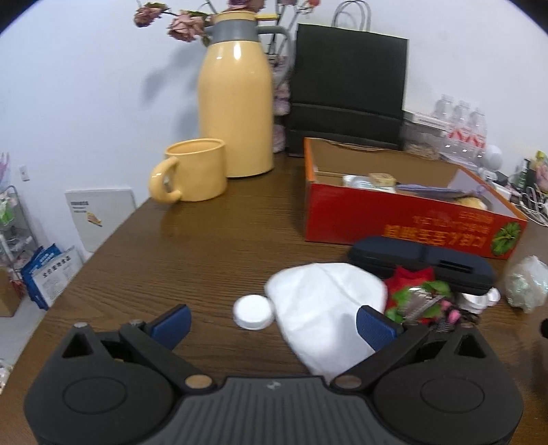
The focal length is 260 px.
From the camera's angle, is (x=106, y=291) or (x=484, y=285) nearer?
(x=484, y=285)

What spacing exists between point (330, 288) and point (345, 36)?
550 millimetres

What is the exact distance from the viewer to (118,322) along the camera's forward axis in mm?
187

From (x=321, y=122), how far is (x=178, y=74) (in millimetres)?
443

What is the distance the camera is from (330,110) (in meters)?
0.505

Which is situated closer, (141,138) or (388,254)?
(388,254)

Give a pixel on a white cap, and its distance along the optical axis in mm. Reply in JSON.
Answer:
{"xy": [253, 311], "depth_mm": 195}

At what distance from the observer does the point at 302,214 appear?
0.345m

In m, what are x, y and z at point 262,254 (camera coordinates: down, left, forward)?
(0.008, 0.013, 0.271)

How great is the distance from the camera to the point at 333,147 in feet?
1.419

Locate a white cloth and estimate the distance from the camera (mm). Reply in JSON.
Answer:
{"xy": [322, 314], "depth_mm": 182}

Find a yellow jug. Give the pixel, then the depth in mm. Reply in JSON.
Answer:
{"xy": [236, 113], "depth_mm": 380}

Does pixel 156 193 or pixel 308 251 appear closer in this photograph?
pixel 308 251

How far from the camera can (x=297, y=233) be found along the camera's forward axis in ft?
1.003

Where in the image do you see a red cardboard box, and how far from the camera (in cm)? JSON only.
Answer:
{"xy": [404, 222], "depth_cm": 25.6}

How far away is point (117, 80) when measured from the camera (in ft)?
1.900

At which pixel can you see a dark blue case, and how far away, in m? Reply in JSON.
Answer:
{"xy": [421, 263], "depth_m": 0.183}

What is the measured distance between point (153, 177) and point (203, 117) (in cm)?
16.6

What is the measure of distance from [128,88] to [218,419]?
90.0 cm

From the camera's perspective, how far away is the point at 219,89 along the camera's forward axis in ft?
1.162

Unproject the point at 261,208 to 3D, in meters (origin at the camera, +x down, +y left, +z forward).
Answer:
(-0.054, 0.018, 0.355)

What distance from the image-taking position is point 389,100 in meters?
0.461
